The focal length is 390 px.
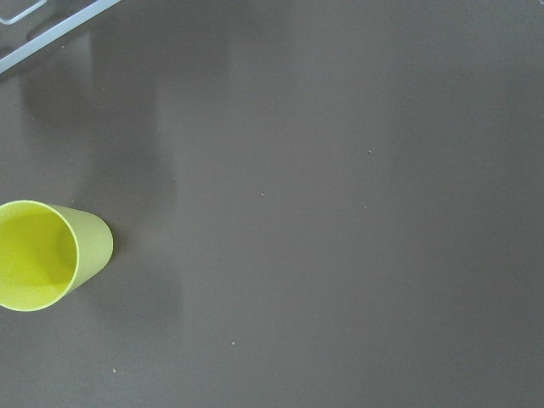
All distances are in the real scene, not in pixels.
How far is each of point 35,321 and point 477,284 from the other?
1.279ft

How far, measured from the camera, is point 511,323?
0.343 metres

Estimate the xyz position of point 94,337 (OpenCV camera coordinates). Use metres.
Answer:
(-0.156, 0.117, 0.347)

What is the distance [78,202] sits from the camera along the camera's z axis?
347mm

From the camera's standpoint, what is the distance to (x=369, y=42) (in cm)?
34.4

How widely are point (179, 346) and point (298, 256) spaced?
13.1 cm

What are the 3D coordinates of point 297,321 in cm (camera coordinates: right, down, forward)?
(2.2, 10.2, 34.5)

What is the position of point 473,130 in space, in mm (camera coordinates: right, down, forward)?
(176, -66, 343)

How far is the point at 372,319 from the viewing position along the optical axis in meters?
0.345

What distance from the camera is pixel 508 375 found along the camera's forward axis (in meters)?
0.344

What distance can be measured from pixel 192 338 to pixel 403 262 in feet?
0.644

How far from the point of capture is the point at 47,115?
0.347m

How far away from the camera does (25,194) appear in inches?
13.69

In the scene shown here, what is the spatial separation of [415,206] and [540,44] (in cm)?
17.8

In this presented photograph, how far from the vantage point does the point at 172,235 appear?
346mm

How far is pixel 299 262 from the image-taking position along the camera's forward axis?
345 millimetres

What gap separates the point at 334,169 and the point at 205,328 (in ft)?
0.589

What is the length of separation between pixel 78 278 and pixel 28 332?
0.413ft
